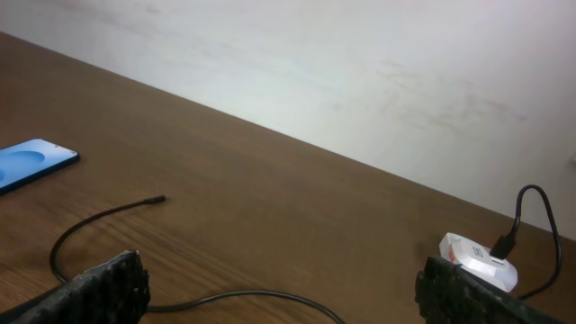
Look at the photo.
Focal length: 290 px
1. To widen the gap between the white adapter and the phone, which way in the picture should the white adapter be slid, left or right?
right
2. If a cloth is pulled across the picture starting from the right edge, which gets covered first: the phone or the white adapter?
the white adapter
